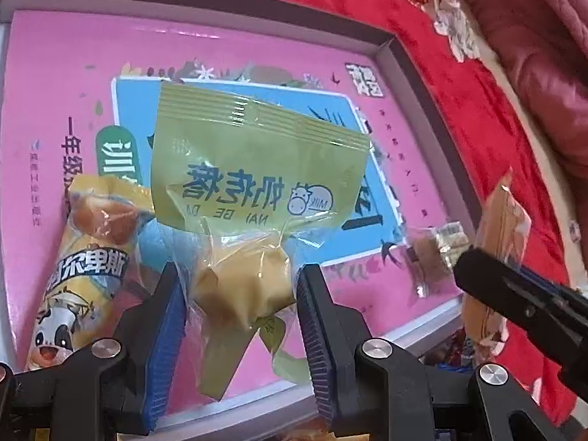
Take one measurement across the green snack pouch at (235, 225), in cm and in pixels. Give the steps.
Real span ≈ 7.3 cm
Endpoints: (204, 337), (270, 104)
Span in the image = √((270 − 204)² + (337 − 104)²) = 242 px
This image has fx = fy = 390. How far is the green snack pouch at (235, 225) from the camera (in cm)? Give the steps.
Distance from the camera = focal length × real span ÷ span in the image = 390 × 7.3 ÷ 242 = 11.8 cm
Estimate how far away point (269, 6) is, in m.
0.241
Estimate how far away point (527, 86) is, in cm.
52.0
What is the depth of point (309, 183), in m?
0.128
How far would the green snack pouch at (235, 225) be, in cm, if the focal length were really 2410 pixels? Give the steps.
Distance from the camera = focal length × real span ÷ span in the image = 2410 × 7.3 ÷ 242 = 72.7 cm
